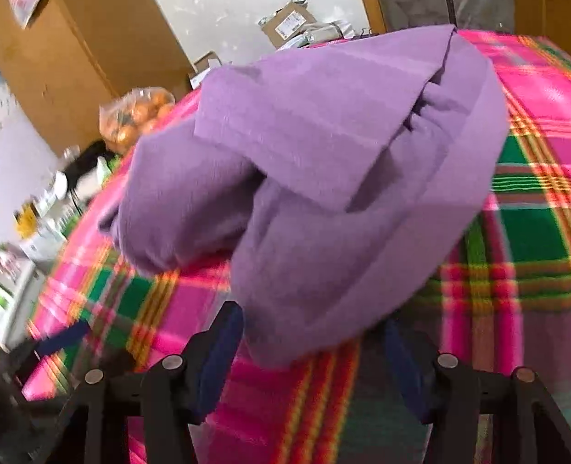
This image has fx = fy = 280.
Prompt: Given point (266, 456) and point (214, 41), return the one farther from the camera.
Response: My answer is point (214, 41).

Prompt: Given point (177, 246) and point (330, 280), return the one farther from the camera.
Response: My answer is point (177, 246).

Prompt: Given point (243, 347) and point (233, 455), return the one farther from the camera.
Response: My answer is point (243, 347).

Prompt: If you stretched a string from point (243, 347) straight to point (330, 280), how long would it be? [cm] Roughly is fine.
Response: I get 6 centimetres.

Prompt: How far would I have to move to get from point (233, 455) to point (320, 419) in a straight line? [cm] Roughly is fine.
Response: I'd say 5 centimetres.

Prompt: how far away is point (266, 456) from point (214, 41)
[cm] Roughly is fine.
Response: roughly 158 centimetres

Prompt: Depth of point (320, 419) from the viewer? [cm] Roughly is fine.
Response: Roughly 10 centimetres.

